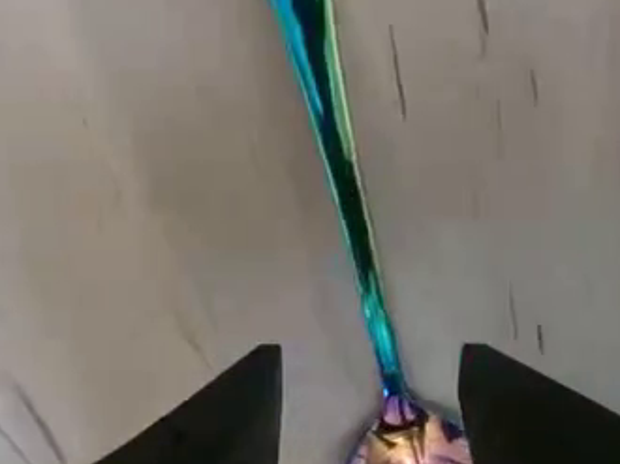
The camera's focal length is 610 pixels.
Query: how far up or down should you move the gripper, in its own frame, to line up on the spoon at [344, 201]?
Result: Up 0.024 m.
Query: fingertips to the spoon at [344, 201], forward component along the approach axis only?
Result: 0.023 m.
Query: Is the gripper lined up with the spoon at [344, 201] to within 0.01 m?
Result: No.
